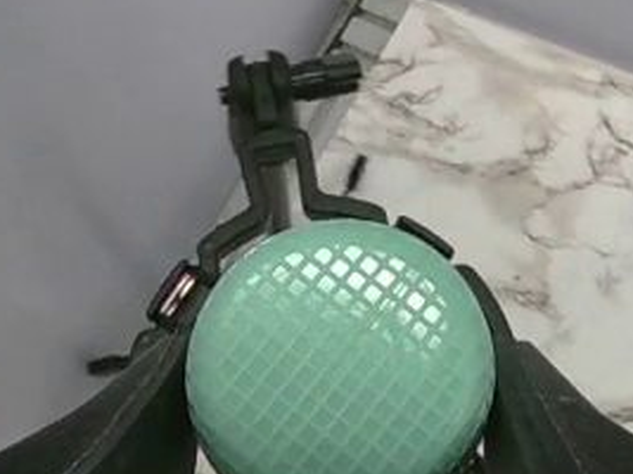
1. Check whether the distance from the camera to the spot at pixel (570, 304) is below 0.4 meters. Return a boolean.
false
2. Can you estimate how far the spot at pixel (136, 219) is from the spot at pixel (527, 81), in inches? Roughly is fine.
The distance is about 11 inches.
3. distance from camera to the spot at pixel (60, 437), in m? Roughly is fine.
It's 0.10 meters away.
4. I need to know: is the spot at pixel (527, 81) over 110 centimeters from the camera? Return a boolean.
false
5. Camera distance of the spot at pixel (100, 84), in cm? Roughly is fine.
41 centimeters or so.
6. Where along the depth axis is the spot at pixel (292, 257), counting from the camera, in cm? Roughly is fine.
The depth is 12 centimeters.
